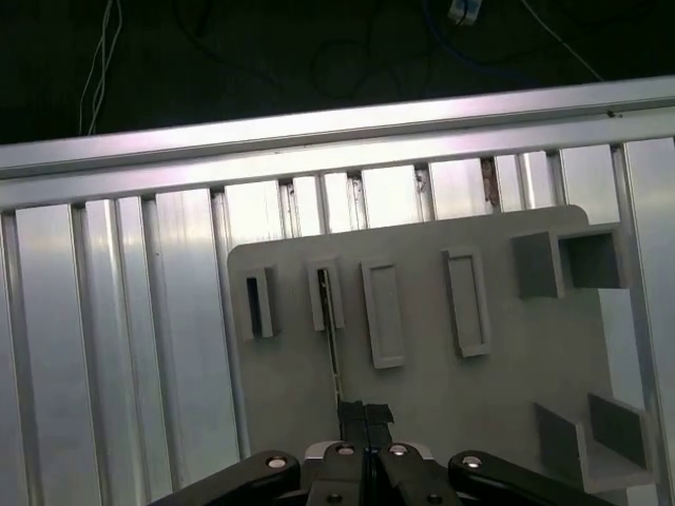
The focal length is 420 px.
Quick one: point 353,233 or point 277,54, which is farther out from the camera?
Answer:
Point 277,54, it's more distant.
How far away from the viewer does point 332,63 sit?
Answer:
Depth: 108.0 centimetres.
what's the gap in depth from point 434,461 to point 35,291
Answer:
Something like 12.0 centimetres.
Distance, point 277,54 to point 587,202?
Answer:
About 101.4 centimetres.
Quick one: depth of point 105,443?
Answer:
Close to 23.4 centimetres.
How far back from the lens is point 587,202?
Answer:
24.6 centimetres, roughly.
What's the as-the-crow-flies distance from point 353,233 to point 434,461?
Answer:
approx 14.0 centimetres
